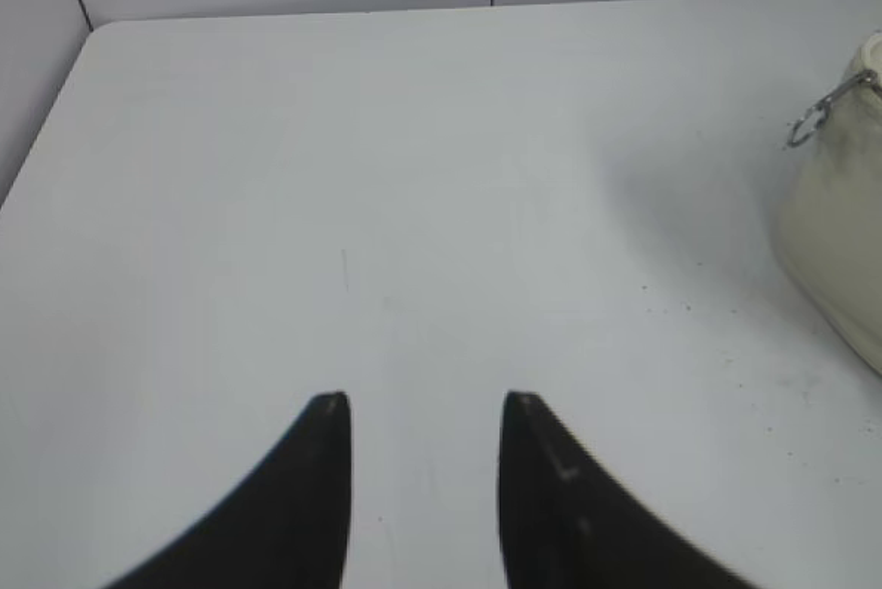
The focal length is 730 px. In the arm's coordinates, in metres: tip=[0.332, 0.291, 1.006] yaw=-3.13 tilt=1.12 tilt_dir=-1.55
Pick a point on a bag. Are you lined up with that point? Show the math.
Bag: pixel (836, 215)
Where the gripper would land if lowered vertically: below the image
Gap right in the image ≈ 0.227 m
Gap up in the image ≈ 0.227 m
Image right, in the arm's axes = (cos(yaw), sin(yaw)) = (cos(-3.13), sin(-3.13)) = (-1.000, -0.012)
Image up, in the arm's axes = (-sin(yaw), cos(yaw)) = (0.012, -1.000)
Move = gap right × image right + gap up × image up = 0.227 × (-1.000, -0.012) + 0.227 × (0.012, -1.000) = (-0.224, -0.230) m
Goal = tip + move = (0.332, 0.291) + (-0.224, -0.230) = (0.108, 0.061) m
Distance to move = √((-0.224)² + (-0.230)²) = 0.321 m
Lined up (within 0.02 m)? 0.321 ≥ 0.02, so no
